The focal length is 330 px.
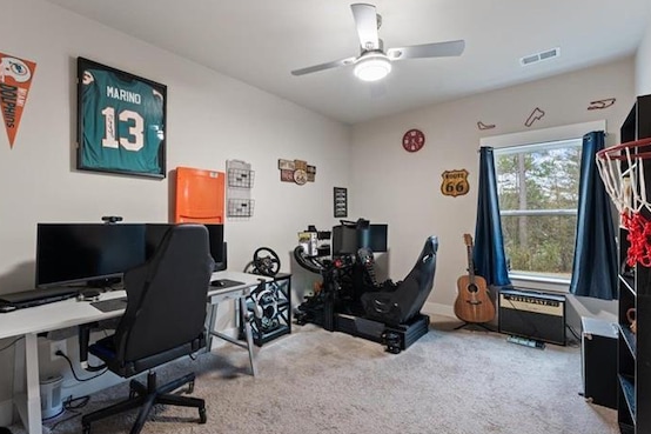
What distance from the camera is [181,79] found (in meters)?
3.07

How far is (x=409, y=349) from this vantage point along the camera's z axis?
317cm

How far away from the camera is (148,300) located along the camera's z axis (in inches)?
67.6

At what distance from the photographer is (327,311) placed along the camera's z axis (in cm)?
375

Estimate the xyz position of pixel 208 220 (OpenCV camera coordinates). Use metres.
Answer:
(-1.12, 0.04, 3.19)

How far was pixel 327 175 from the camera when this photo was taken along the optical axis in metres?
4.82

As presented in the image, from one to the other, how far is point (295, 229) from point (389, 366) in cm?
207

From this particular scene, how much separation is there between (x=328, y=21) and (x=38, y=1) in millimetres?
1965

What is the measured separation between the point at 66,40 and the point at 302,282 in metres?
3.24

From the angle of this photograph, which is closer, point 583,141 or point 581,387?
point 581,387

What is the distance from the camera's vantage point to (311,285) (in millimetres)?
4419

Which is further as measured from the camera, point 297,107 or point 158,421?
point 297,107

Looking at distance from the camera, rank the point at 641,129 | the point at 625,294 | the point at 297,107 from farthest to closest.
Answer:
the point at 297,107 → the point at 625,294 → the point at 641,129

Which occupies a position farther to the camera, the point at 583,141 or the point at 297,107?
the point at 297,107

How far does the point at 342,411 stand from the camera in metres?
2.19

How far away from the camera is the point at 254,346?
3.22 meters

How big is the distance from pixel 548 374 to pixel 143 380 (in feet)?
10.7

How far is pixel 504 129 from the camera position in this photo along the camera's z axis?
12.6 ft

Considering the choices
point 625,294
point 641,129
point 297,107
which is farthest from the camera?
point 297,107

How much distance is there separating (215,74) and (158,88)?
27.0 inches

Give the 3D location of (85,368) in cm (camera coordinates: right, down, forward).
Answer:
(-170, 107, 233)

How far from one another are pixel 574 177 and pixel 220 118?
375cm

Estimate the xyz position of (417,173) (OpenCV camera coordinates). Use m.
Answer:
(1.24, -0.58, 4.52)
